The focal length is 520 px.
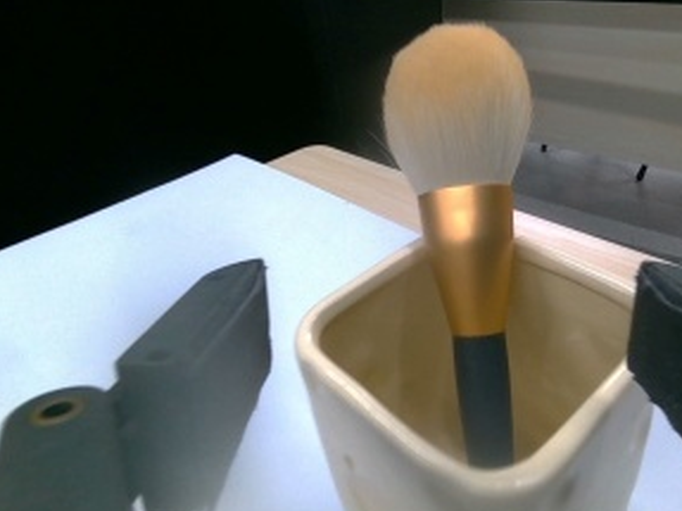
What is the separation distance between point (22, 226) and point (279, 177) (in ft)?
1.44

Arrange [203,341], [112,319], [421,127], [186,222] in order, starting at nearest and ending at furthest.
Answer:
[203,341], [421,127], [112,319], [186,222]

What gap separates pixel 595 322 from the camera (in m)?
0.15

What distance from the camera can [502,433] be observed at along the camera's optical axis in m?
0.15

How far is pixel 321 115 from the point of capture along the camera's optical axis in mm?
1044

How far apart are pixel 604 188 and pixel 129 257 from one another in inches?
63.74

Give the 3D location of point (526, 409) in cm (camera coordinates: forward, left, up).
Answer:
(18.4, -6.9, -5.7)

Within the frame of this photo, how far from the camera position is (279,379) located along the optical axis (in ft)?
0.93

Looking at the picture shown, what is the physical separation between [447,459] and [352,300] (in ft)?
0.20

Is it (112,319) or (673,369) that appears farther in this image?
(112,319)

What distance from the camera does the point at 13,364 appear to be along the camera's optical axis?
336 millimetres

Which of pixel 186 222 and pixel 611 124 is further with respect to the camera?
pixel 611 124

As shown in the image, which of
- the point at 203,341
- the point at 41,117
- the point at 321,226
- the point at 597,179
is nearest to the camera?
the point at 203,341

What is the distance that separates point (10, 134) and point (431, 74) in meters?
0.72

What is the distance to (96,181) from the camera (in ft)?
2.59

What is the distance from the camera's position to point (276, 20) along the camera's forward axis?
0.91 m

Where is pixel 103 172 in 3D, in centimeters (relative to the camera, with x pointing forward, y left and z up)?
(79.1, 33.9, 12.0)

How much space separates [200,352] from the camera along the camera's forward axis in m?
0.07

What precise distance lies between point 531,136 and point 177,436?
1573 mm

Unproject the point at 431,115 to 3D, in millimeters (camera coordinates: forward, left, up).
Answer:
(146, -26, 40)

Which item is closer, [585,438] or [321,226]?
[585,438]

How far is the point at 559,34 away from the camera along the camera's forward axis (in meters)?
1.26

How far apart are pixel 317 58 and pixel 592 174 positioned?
1180mm
